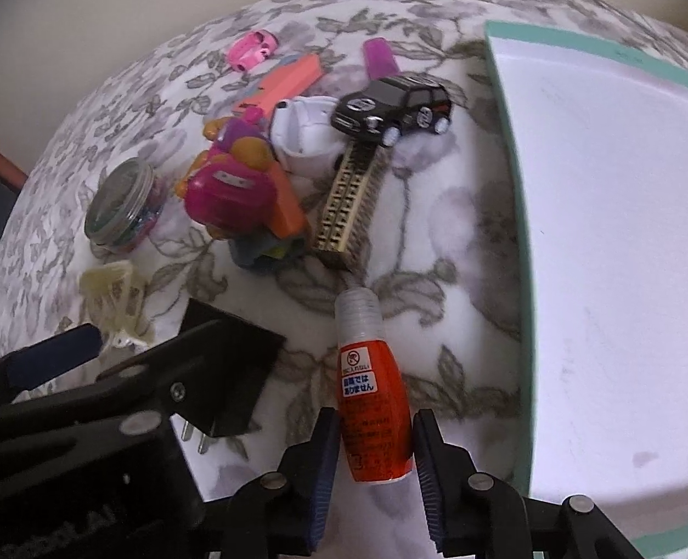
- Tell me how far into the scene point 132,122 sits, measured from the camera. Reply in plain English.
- Point 132,122 has a depth from the camera of 12.5 inches.
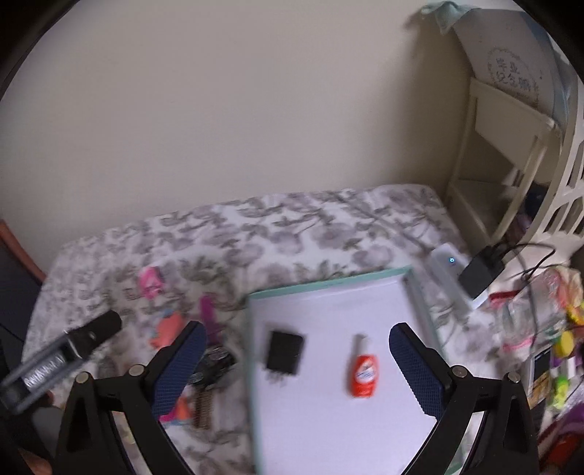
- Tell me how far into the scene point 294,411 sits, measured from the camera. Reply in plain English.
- Point 294,411 has a depth from the camera of 8.7 inches.
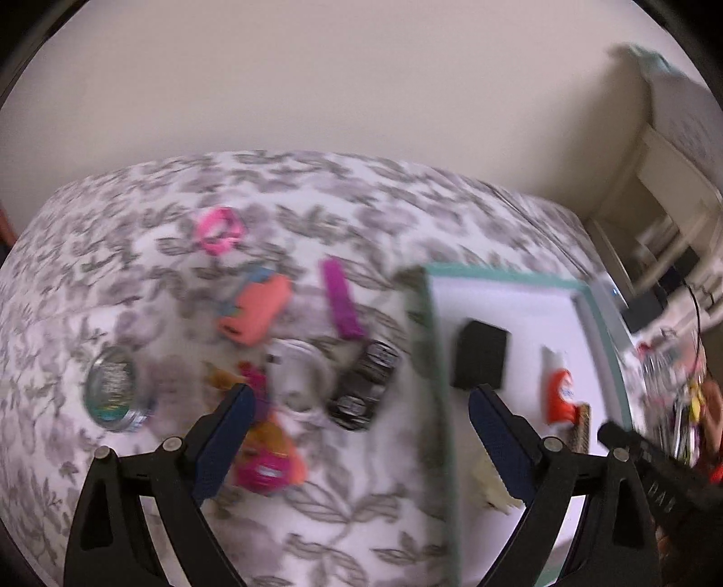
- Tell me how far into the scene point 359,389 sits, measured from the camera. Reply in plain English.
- Point 359,389 has a depth from the camera of 6.7 inches.
